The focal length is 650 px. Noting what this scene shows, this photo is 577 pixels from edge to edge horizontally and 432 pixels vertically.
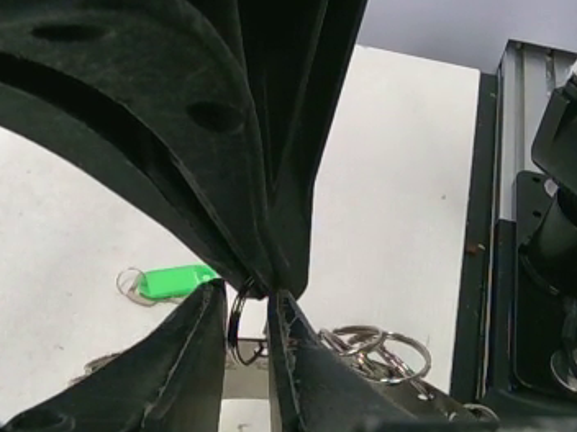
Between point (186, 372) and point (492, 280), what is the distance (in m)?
0.375

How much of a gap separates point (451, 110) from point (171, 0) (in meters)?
0.539

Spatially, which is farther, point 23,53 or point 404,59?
point 404,59

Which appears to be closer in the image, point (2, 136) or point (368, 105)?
point (2, 136)

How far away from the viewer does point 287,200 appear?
14.1cm

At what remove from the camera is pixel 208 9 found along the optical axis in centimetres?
8.4

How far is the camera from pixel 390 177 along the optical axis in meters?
0.501

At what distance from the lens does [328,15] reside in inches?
5.31

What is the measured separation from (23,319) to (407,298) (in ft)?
0.782

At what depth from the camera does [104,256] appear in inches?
16.52

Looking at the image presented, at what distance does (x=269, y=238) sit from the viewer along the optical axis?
0.433ft

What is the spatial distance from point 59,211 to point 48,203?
0.013 meters

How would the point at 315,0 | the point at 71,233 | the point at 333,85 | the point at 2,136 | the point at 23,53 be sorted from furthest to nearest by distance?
the point at 2,136
the point at 71,233
the point at 333,85
the point at 315,0
the point at 23,53

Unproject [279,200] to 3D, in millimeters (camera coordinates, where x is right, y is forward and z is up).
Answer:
(-2, 136, 3)

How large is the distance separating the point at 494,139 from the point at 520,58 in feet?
0.466

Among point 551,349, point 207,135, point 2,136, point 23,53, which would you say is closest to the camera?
point 23,53

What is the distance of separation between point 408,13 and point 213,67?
624 mm

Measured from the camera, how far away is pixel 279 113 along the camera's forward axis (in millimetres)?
127

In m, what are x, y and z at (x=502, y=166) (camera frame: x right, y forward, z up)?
(0.171, 0.523, 0.040)

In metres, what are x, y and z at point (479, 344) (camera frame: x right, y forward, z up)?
(0.118, 0.400, -0.079)

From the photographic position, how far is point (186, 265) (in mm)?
419

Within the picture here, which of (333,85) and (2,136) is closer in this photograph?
(333,85)

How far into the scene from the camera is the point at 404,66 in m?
0.619
